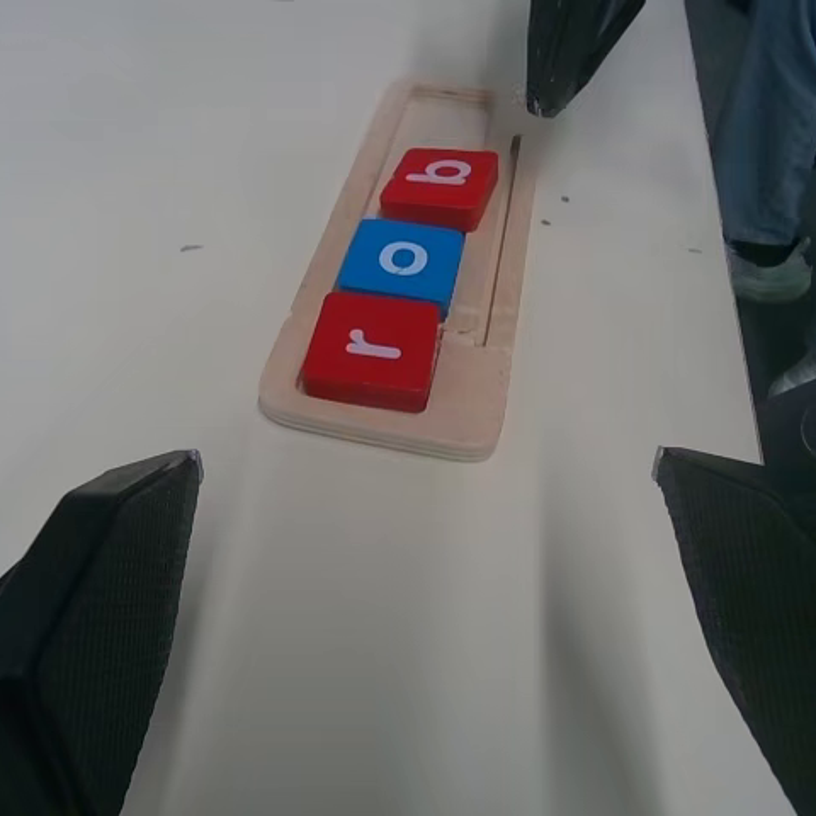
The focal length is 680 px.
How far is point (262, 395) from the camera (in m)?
0.176
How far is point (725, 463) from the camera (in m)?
0.090
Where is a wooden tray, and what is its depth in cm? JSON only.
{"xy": [419, 114], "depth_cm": 26.3}
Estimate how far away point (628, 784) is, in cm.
12.5
